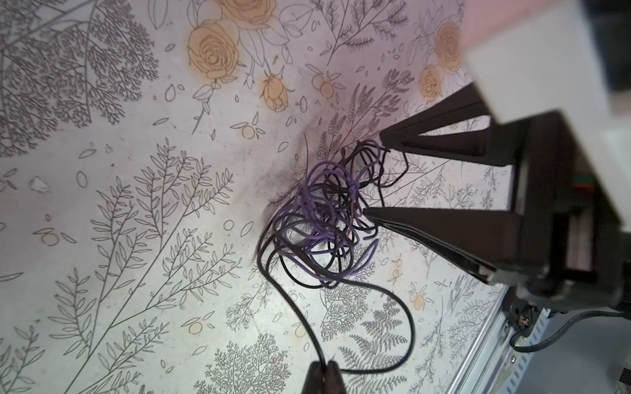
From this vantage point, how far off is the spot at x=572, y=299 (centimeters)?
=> 8.9 centimeters
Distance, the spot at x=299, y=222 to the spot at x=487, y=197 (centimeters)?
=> 22.5 centimeters
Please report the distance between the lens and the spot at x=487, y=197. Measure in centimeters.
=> 28.7 centimeters
